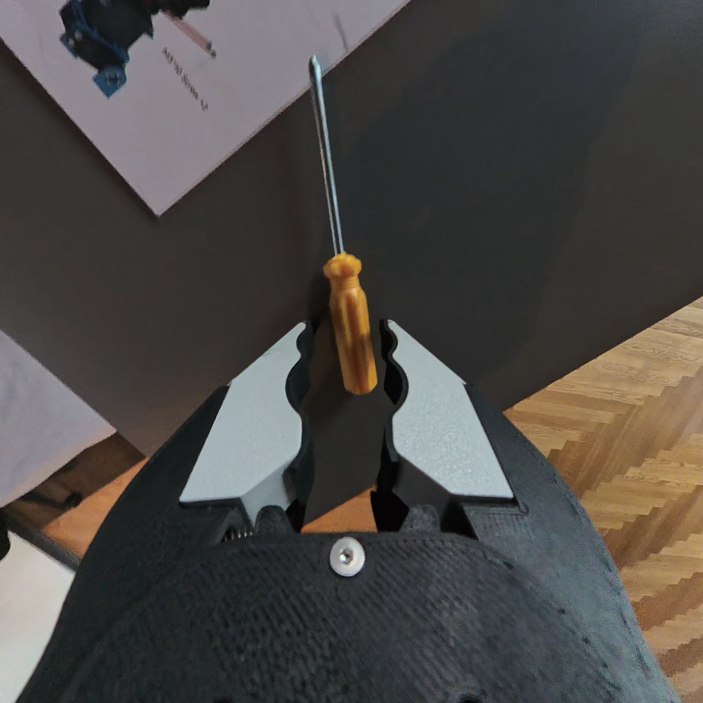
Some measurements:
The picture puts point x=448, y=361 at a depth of 6.6 inches.
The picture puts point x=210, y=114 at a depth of 4.8 inches.
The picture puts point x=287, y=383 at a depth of 3.8 inches.
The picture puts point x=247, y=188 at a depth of 5.2 inches.
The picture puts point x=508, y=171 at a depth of 5.4 inches.
